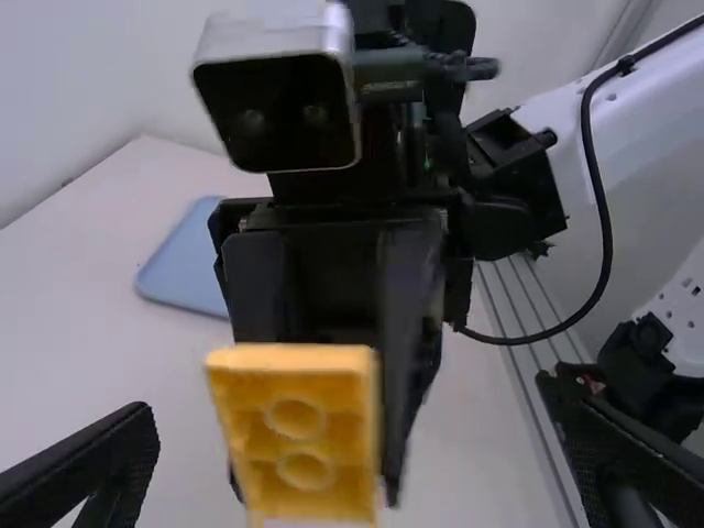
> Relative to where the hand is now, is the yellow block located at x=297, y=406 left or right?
left
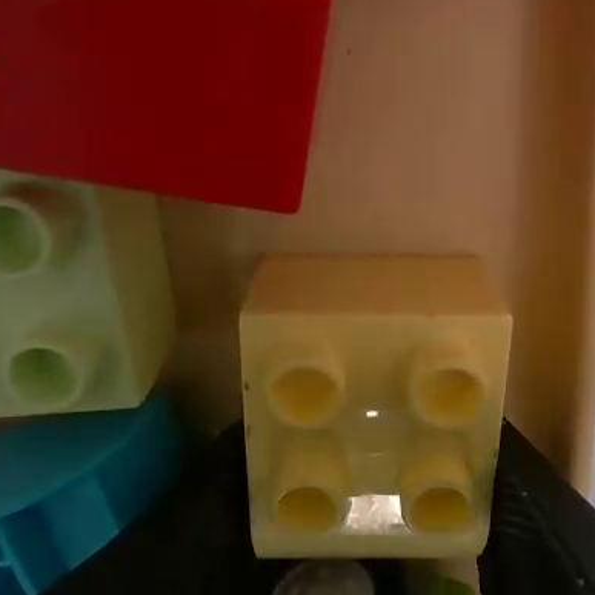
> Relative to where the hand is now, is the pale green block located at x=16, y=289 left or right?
left
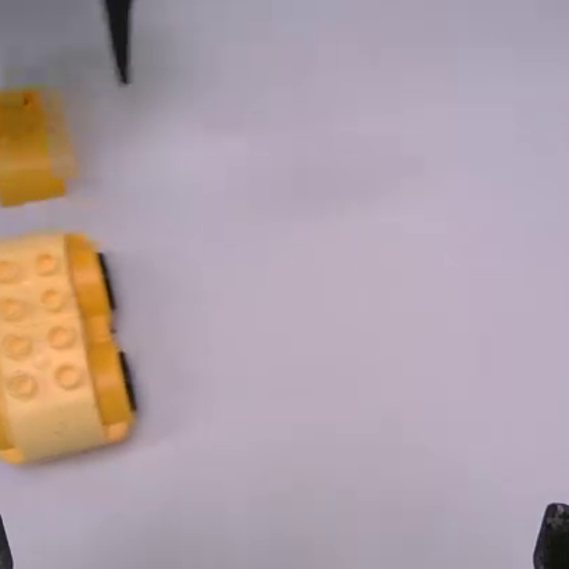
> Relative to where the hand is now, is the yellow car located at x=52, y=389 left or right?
left
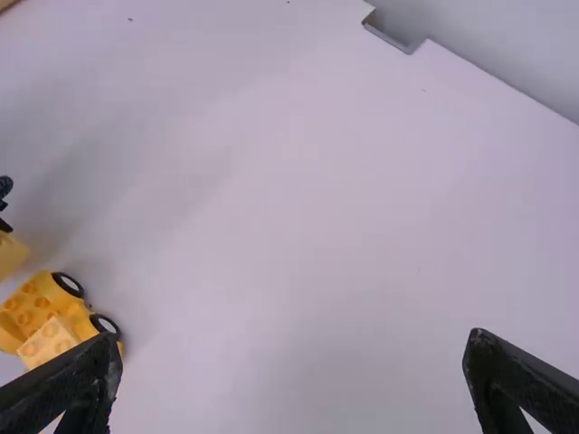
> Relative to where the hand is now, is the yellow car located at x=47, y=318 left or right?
left
